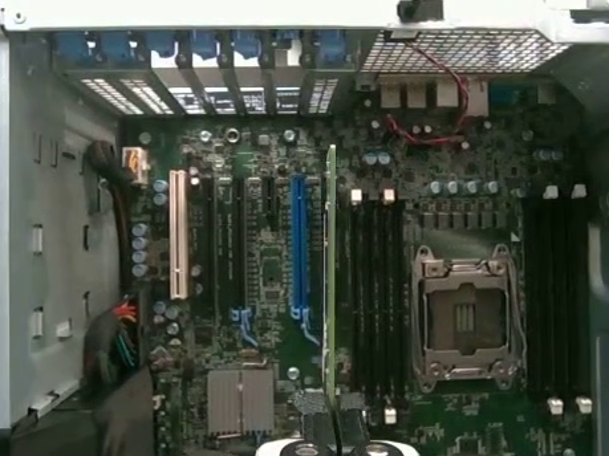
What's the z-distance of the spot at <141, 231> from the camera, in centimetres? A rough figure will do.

about 35 cm

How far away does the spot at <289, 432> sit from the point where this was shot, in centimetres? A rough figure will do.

about 36 cm

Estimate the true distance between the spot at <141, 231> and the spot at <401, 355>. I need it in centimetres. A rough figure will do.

about 20 cm

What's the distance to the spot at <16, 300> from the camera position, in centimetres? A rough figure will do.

about 22 cm

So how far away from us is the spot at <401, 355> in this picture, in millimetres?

about 364 mm

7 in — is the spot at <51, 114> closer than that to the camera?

no

